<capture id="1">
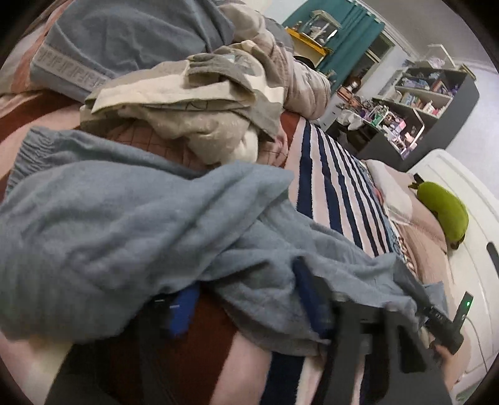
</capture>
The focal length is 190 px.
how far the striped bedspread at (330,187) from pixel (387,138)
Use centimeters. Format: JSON {"estimate_cm": 116.5}
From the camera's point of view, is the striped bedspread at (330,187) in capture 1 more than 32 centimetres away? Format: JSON {"estimate": true}
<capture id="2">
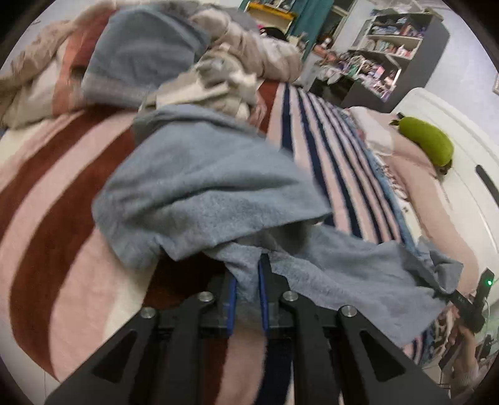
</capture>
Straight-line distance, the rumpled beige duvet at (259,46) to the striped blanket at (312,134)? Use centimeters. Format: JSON {"estimate_cm": 45.8}
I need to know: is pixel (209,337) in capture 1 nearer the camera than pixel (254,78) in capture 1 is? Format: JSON {"estimate": true}
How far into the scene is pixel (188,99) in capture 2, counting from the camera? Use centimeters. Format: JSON {"estimate_cm": 23.2}
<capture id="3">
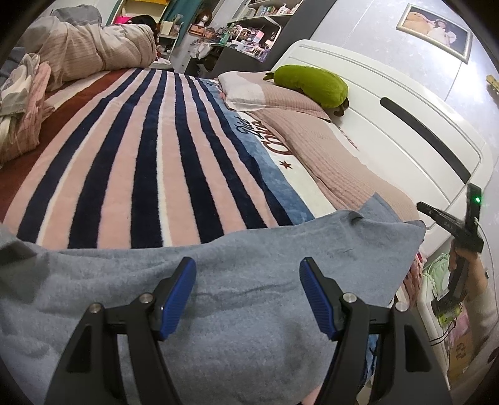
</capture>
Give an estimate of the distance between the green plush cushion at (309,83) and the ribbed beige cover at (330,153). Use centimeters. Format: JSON {"estimate_cm": 42.3}
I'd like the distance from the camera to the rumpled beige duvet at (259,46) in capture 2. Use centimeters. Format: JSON {"estimate_cm": 55.9}
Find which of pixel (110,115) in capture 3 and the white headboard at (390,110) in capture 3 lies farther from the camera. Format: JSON {"estimate": "white headboard at (390,110) in capture 3"}
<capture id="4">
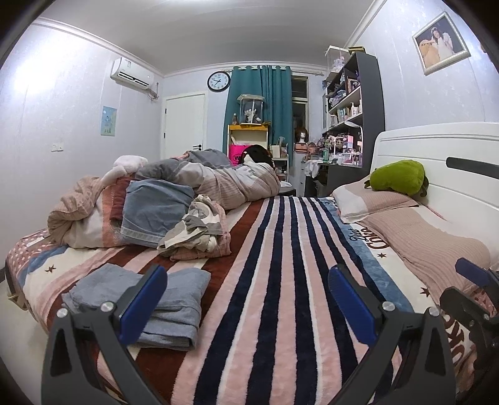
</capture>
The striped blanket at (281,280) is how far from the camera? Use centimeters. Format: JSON {"estimate_cm": 45.1}
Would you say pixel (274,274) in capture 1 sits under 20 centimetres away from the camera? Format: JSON {"estimate": true}
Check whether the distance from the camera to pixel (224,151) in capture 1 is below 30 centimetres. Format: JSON {"estimate": true}
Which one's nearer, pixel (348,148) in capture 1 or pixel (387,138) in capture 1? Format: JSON {"estimate": "pixel (387,138) in capture 1"}
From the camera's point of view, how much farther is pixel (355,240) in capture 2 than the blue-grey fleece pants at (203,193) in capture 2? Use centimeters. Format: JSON {"estimate_cm": 15.0}
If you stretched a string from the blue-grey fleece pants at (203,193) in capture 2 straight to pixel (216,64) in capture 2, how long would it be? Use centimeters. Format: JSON {"estimate_cm": 32.2}
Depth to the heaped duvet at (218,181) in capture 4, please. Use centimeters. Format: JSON {"estimate_cm": 91.3}
